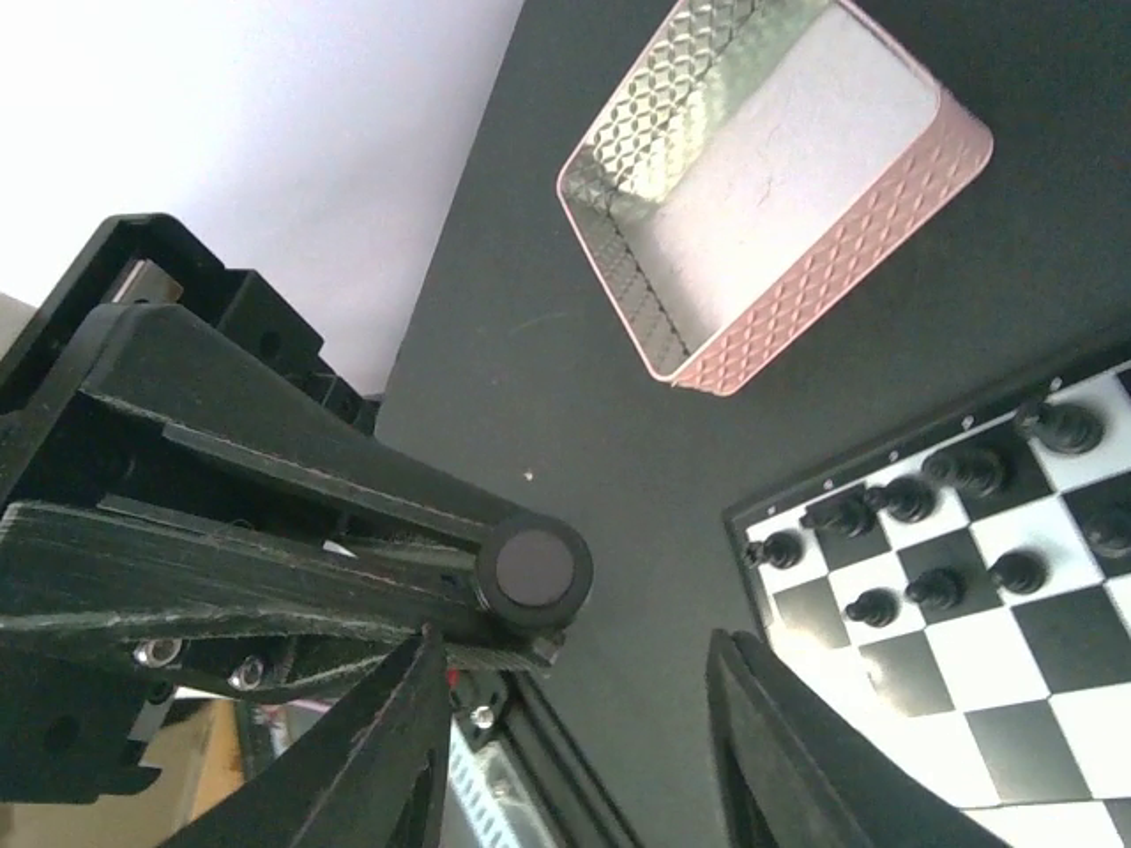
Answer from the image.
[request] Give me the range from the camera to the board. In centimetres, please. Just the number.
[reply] 24.9
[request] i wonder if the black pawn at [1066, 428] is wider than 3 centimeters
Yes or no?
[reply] No
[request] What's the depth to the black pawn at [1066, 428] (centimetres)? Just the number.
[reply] 23.4
